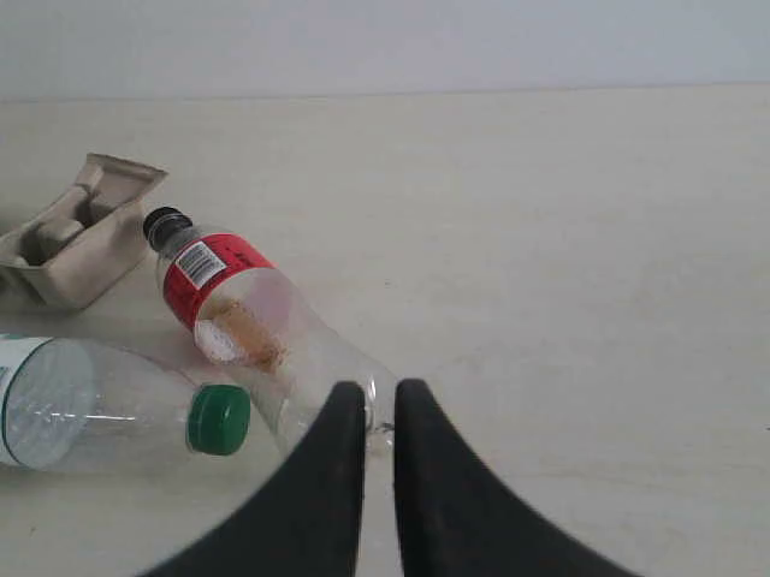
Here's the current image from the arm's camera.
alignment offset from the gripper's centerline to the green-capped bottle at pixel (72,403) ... 5.7in left and 3.5in down.
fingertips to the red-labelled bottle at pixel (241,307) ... 8.4in.
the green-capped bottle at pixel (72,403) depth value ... 11.1in.
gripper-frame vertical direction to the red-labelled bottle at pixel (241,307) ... Down.
